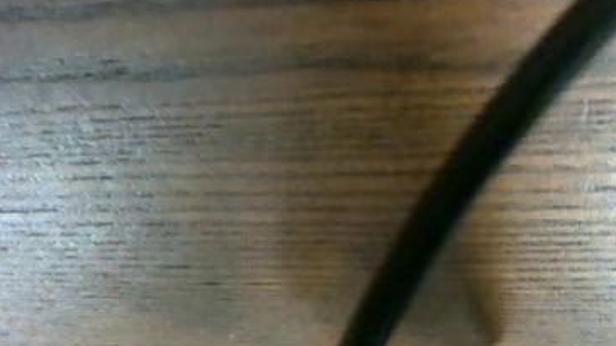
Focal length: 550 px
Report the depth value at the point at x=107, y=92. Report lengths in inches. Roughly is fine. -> 3 in from the camera.
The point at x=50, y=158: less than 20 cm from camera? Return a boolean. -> True
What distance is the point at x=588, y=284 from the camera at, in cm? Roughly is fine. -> Its depth is about 8 cm.
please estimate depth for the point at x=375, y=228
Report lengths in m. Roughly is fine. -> Estimated at 0.09 m.
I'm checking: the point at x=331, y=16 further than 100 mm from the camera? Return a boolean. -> False
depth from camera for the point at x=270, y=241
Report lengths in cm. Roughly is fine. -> Roughly 9 cm.
